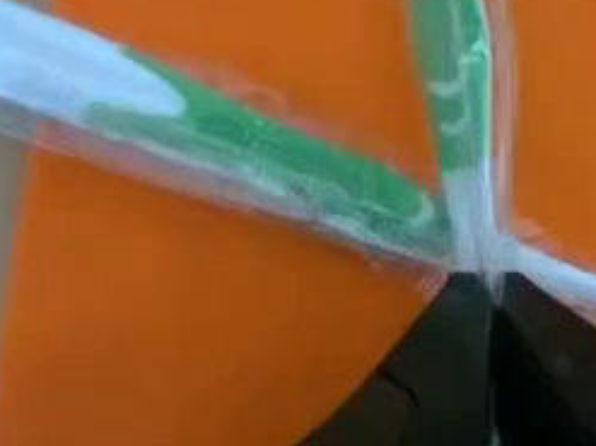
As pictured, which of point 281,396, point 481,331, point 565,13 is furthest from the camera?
point 565,13

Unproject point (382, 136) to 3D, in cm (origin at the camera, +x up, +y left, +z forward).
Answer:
(1.4, -1.4, 12.4)

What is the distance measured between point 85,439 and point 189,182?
1.44 inches

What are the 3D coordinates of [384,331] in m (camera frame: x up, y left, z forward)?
(-0.016, -0.013, 0.114)

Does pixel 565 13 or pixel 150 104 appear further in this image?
pixel 565 13

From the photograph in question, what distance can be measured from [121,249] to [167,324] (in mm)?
12

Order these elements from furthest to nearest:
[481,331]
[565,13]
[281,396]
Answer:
[565,13]
[281,396]
[481,331]

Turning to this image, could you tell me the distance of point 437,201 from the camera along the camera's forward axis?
120 mm

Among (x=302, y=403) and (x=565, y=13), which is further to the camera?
(x=565, y=13)

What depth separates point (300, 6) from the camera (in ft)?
0.425

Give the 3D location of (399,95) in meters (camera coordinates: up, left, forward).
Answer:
(0.021, -0.017, 0.127)

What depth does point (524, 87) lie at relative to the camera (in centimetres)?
13.1

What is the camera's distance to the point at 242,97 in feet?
0.400

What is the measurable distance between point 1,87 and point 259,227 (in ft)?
0.133

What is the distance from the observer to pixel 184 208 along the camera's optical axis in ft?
0.378

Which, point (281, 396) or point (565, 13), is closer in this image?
point (281, 396)

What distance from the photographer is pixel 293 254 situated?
116 mm

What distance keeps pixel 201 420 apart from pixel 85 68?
52 millimetres

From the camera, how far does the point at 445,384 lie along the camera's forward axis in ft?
0.233

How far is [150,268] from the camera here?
0.112 meters

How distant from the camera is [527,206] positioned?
0.124m

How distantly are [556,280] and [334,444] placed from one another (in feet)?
0.221

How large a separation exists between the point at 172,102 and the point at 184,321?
31 millimetres
